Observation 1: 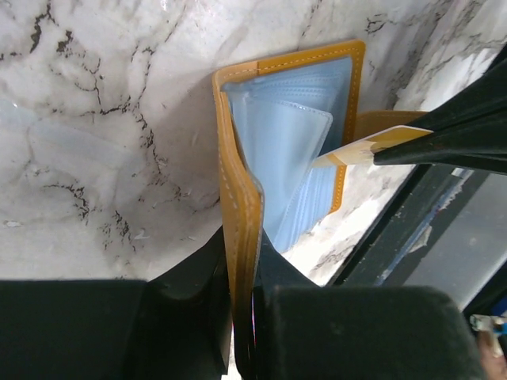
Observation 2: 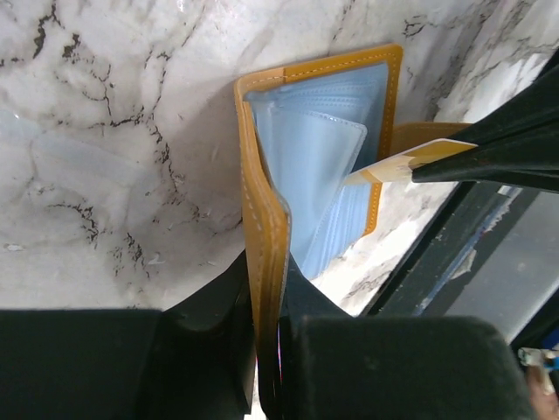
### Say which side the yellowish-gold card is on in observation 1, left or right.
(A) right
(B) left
(A)

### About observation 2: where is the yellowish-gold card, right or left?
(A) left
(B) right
(B)

